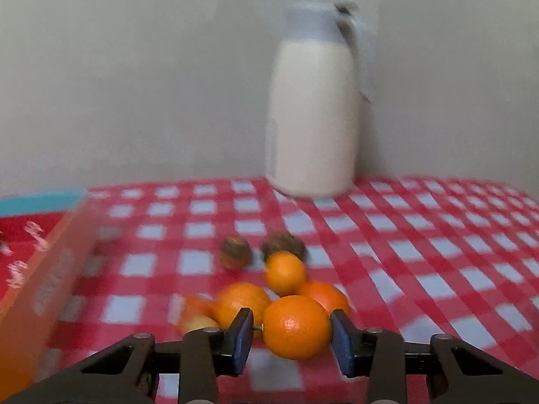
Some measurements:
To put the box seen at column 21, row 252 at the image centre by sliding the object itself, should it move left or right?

Right

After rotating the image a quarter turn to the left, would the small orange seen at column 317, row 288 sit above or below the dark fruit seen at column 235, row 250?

Above

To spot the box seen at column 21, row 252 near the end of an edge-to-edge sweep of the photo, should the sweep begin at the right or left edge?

Right

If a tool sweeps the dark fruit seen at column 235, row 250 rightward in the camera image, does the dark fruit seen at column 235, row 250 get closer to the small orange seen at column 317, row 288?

Yes

